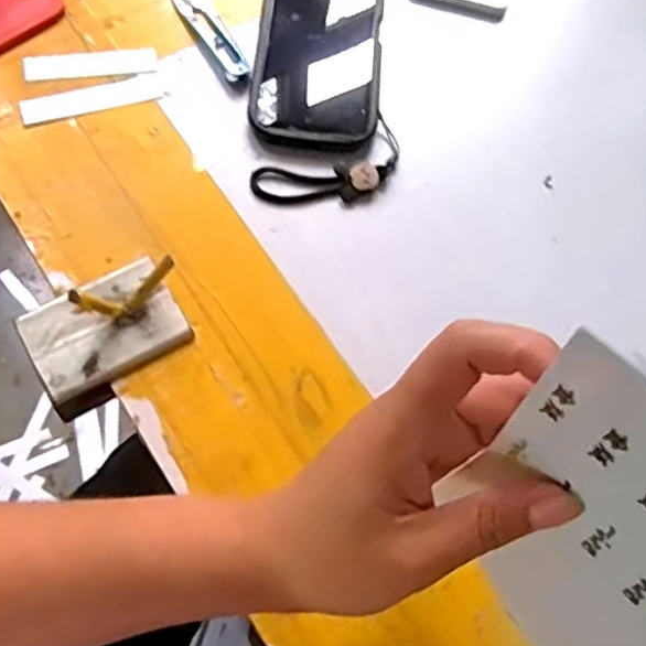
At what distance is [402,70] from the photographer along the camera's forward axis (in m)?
0.478

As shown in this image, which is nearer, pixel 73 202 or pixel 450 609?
pixel 450 609

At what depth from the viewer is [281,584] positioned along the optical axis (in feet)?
0.850

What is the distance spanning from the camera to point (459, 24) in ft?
1.679

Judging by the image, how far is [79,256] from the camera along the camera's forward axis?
1.352ft

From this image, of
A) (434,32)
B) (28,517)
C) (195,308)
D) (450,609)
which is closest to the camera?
(28,517)

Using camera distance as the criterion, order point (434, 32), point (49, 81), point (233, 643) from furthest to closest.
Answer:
point (233, 643), point (434, 32), point (49, 81)

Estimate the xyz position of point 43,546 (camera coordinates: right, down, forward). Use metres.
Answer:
(-0.104, 0.083, 0.271)

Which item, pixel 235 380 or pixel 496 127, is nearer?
pixel 235 380

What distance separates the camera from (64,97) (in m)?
0.453

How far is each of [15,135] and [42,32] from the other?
0.278 feet

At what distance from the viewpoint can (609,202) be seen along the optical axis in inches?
18.49

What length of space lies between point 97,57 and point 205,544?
0.341 metres

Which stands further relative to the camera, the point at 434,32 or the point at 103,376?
the point at 434,32

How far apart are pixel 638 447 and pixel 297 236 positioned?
25.6 cm

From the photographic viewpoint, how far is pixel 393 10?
0.502 meters

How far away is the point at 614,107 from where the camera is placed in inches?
20.01

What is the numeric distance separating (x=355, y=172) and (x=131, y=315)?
0.160m

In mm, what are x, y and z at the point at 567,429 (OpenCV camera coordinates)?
(77, 34, 234)

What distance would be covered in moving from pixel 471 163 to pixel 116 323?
24.0 cm

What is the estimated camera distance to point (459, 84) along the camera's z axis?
0.486 m

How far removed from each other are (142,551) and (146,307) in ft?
0.528

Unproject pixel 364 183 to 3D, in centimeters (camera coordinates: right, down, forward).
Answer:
(2.5, -8.5, 44.2)
